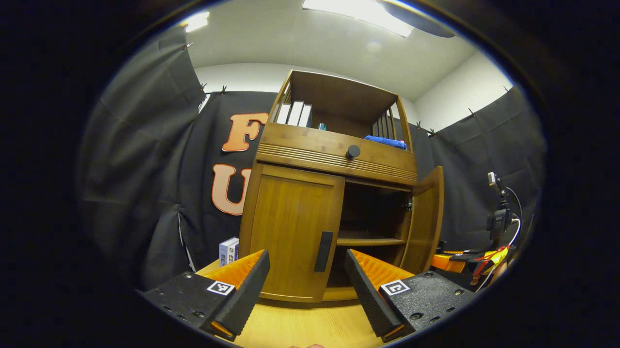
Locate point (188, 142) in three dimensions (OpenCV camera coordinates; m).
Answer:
(-0.772, -0.245, 0.760)

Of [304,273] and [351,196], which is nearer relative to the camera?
[304,273]

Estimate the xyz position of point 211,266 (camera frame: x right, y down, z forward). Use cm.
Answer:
(-55.4, 59.0, 61.5)

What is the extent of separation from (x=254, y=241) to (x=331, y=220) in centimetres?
23.2

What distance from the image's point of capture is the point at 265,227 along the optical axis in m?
0.40

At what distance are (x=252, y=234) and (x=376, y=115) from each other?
93.1cm

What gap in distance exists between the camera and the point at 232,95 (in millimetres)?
939

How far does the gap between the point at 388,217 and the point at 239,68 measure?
280.5 cm

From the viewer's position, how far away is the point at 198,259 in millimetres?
732

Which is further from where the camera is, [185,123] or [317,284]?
[185,123]

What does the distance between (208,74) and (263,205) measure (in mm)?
2821

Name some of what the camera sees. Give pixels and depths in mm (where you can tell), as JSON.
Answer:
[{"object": "folded blue cloth", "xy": [386, 141], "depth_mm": 508}, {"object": "pale wooden tabletop", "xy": [300, 326]}, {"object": "round dark knob", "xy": [352, 152], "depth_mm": 424}, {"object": "inner shelf", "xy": [370, 241], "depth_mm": 444}, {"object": "shoe cabinet", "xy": [334, 154], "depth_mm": 453}]

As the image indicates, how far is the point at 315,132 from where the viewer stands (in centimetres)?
47.2

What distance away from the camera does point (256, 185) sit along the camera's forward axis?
416 millimetres

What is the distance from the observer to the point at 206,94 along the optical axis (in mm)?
903

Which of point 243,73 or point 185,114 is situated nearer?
point 185,114

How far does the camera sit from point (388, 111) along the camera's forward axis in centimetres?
73.5

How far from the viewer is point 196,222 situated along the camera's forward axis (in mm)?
768
